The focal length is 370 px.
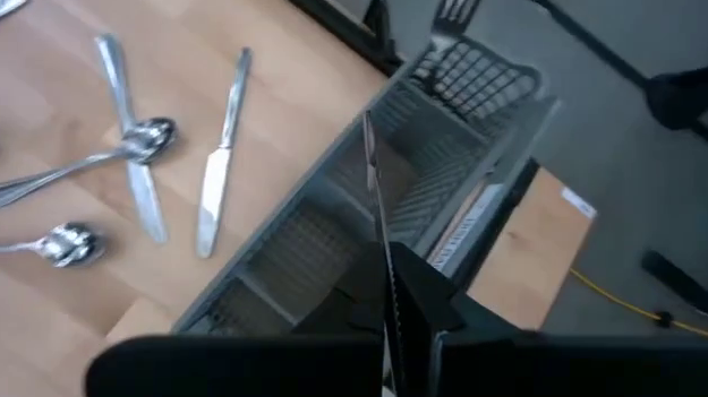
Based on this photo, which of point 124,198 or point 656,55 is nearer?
point 124,198

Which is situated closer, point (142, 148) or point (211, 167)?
point (142, 148)

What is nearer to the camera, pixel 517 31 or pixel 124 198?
pixel 124 198

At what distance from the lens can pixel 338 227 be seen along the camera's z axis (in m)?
0.374

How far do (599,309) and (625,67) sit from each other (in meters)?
1.072

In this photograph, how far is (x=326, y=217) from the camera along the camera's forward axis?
1.222 ft

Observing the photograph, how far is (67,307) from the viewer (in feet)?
1.063

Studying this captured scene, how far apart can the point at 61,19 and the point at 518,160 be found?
44.1cm

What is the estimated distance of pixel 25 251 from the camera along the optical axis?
0.324 m

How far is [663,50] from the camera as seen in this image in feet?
5.583

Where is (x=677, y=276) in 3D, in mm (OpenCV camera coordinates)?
(1345, 325, 1532)

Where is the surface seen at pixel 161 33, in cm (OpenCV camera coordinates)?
(-20.1, -17.3, 38.0)

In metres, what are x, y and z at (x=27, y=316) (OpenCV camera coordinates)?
(-0.284, 0.103, 0.317)

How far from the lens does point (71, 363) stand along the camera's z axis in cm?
31.8

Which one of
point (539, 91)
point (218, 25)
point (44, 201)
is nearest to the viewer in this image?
point (539, 91)

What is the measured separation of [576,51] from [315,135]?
1.663 meters

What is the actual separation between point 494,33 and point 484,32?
0.152 ft

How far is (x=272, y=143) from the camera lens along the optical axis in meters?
0.388

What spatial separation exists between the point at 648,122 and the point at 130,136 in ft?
6.552

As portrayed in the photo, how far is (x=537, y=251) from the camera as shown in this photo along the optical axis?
0.433 metres

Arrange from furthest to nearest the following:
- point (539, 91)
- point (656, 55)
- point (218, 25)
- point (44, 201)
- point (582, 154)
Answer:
point (656, 55) → point (582, 154) → point (218, 25) → point (44, 201) → point (539, 91)

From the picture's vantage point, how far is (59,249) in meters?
0.315

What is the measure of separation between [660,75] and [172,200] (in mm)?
2126
